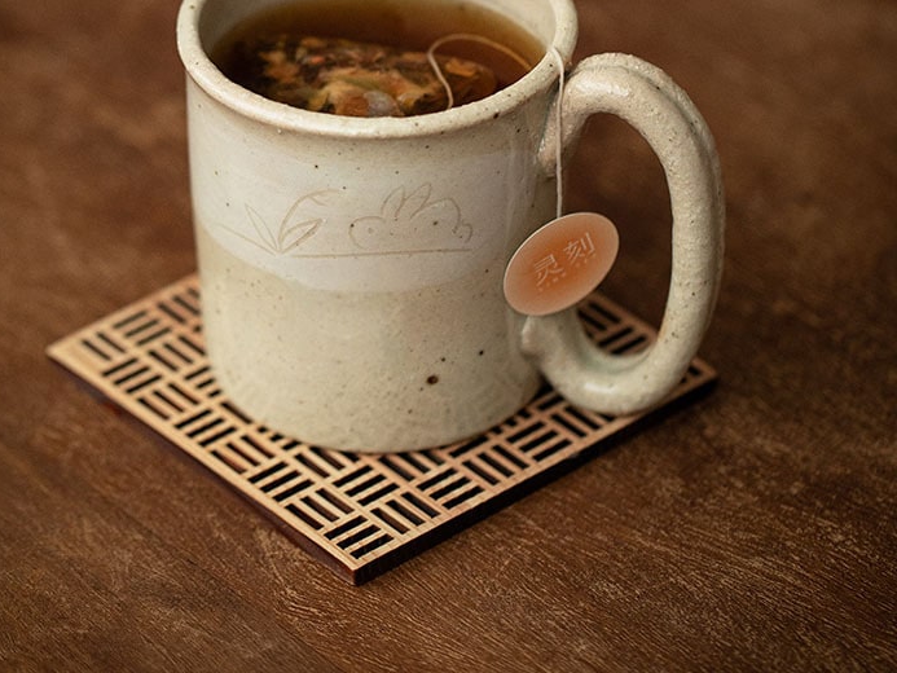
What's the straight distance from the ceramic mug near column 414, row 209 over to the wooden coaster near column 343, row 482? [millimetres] 71 mm.
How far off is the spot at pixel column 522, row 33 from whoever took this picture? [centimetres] 55.8 cm.
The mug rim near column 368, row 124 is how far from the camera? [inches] 19.8 in.
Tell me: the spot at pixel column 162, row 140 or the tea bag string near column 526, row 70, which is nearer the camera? The tea bag string near column 526, row 70.
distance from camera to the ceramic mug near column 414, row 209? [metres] 0.514 m.
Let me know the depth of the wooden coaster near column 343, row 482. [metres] 0.548 m.
